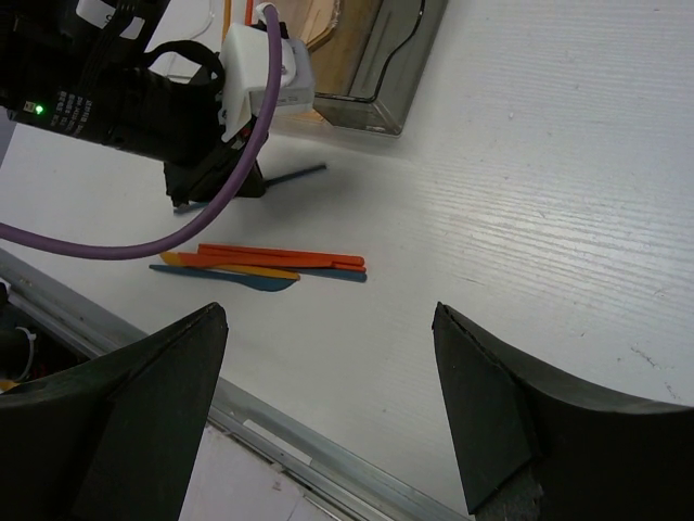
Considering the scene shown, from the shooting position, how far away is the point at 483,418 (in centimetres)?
9.6

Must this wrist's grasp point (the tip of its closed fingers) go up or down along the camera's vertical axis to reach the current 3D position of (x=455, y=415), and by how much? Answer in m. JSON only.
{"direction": "down", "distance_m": 0.025}

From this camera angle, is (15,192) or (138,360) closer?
(138,360)

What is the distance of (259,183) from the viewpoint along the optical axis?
39.1 cm

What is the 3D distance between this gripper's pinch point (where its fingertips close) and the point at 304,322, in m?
0.22

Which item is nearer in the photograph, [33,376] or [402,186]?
[402,186]

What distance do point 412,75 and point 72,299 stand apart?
0.48m

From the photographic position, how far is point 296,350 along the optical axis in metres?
0.37

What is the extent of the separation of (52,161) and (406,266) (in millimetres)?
557

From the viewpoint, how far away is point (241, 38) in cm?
24.3

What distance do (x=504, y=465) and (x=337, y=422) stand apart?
27.1 cm

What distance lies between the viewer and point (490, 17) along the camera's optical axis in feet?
1.12

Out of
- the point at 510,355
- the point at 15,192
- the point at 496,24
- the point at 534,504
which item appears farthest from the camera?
the point at 15,192

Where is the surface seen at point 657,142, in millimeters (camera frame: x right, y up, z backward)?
(202, 81, -273)

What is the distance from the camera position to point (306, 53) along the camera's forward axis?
258mm

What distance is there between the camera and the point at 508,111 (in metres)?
0.32

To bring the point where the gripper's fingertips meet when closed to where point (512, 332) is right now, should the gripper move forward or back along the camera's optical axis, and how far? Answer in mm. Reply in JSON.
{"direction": "forward", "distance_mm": 143}

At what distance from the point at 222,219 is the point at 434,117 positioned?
0.747ft

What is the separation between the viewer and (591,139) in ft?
0.96

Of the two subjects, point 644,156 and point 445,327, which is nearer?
point 445,327

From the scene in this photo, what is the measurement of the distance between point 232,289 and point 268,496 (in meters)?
0.18

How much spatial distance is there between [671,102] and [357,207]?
0.753 feet

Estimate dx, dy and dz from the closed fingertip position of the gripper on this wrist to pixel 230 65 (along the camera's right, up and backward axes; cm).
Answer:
(-6.3, 13.7, -10.2)

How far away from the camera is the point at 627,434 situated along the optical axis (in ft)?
0.16

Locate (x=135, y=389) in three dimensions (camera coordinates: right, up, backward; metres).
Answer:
(-0.042, -0.024, -0.084)

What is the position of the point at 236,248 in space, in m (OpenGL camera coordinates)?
(-0.107, 0.019, -0.413)

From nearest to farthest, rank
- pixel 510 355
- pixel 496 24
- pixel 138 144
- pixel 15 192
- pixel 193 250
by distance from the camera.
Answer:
pixel 510 355, pixel 138 144, pixel 496 24, pixel 193 250, pixel 15 192
